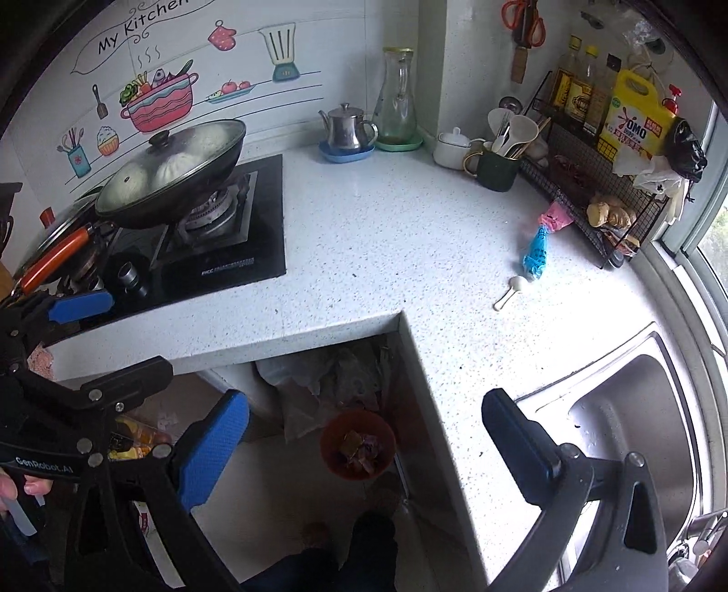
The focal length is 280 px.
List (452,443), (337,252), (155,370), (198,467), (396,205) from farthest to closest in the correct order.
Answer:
(396,205) > (337,252) > (452,443) > (155,370) > (198,467)

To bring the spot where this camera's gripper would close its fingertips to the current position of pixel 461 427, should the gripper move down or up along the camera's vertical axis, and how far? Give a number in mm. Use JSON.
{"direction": "down", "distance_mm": 86}

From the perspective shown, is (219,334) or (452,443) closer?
(452,443)

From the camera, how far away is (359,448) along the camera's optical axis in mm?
868

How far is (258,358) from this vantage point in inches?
13.97

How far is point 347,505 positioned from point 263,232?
941mm

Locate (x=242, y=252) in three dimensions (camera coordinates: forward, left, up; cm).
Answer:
(40.0, 19.4, 8.9)

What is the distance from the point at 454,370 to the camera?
298 millimetres

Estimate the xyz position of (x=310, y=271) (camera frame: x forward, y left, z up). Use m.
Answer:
(0.382, 0.078, 0.053)

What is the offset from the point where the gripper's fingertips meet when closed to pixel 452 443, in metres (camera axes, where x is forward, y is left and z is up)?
(0.123, -0.087, -0.100)

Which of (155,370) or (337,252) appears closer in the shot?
(155,370)

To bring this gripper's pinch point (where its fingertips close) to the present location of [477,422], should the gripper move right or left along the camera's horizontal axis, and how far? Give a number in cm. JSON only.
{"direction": "right", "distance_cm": 11.8}

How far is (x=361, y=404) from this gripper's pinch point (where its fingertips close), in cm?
82.1

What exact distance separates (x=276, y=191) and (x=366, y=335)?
13.50 inches

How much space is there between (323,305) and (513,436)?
295mm

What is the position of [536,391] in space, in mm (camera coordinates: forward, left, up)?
(277, -202, -97)

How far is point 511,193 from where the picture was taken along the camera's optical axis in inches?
19.93

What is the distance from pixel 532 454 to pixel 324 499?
1.039 m

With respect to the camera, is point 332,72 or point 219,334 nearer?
point 219,334

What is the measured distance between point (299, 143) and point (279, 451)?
1.054m

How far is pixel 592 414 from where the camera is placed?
0.836 feet

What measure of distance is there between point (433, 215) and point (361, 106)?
1.345ft

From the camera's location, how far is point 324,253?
0.401 m

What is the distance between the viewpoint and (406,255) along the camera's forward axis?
0.396 m

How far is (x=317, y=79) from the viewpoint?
49.8 centimetres

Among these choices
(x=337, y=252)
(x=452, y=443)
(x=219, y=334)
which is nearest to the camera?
(x=452, y=443)

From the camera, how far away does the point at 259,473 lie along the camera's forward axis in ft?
2.924
